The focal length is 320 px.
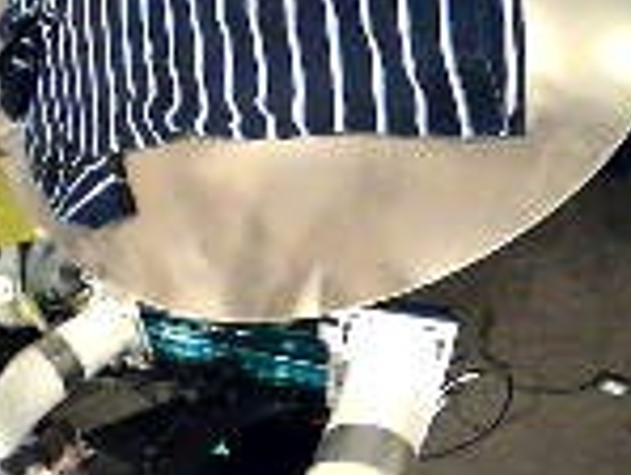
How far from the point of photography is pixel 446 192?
0.760ft

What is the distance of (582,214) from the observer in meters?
0.798

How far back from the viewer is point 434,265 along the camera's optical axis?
24.8 centimetres

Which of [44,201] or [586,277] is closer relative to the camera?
[44,201]

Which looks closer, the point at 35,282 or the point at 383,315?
the point at 383,315

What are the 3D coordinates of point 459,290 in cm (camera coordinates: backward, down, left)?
(-99.2, 15.7, -47.4)

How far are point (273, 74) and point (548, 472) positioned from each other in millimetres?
1777

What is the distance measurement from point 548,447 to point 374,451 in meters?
1.415

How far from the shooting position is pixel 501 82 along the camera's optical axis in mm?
194

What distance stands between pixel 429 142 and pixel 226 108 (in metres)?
0.160

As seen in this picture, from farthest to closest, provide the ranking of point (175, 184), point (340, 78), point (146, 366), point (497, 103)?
point (146, 366)
point (175, 184)
point (340, 78)
point (497, 103)

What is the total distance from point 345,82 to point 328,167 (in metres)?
0.065

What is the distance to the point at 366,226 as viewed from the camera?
0.258 meters

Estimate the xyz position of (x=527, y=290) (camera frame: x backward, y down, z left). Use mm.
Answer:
(-911, 137, -681)

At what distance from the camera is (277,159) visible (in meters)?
0.268

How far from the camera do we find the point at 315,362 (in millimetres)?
391

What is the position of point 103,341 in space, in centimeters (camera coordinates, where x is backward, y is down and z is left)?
(-41.6, 14.6, 33.1)

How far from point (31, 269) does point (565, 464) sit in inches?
106.33

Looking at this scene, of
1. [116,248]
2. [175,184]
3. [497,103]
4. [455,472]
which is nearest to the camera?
[497,103]

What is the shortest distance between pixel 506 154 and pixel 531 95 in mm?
47

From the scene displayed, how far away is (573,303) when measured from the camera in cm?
85.8

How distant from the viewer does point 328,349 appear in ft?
1.232
